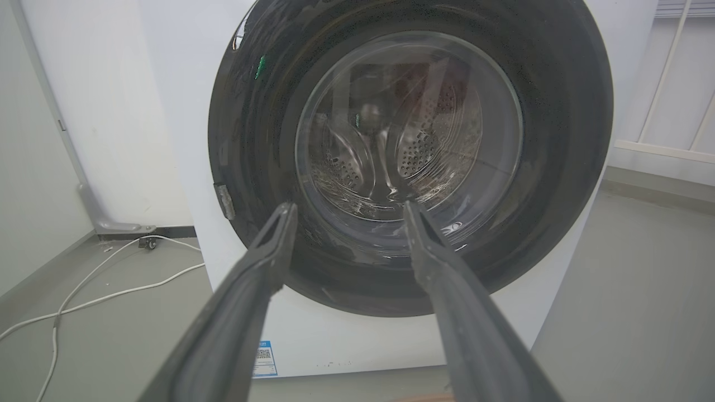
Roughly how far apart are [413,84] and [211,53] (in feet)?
0.81

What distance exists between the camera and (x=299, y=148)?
0.36 meters

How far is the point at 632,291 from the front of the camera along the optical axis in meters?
0.76

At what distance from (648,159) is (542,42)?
174.9cm

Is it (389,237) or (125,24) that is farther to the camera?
(125,24)

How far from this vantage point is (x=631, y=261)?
0.88 meters

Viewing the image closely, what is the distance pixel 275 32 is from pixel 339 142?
0.16 metres

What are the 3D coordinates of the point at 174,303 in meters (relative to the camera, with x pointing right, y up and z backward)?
(-0.519, -0.318, -0.776)

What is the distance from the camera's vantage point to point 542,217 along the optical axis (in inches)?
14.93

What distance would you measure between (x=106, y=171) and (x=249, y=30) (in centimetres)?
101.9

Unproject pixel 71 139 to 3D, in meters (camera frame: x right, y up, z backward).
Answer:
(-0.949, 0.180, -0.880)

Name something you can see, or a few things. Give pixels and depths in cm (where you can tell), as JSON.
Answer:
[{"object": "white cable", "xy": [115, 295]}, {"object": "door", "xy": [558, 139], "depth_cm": 33.9}]

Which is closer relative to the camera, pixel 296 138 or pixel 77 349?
pixel 296 138

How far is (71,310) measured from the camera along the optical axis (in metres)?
0.75

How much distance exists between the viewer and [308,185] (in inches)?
15.25

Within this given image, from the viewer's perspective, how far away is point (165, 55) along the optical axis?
11.81 inches

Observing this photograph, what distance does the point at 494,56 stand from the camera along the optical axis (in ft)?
1.03

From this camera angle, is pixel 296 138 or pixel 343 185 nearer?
pixel 296 138
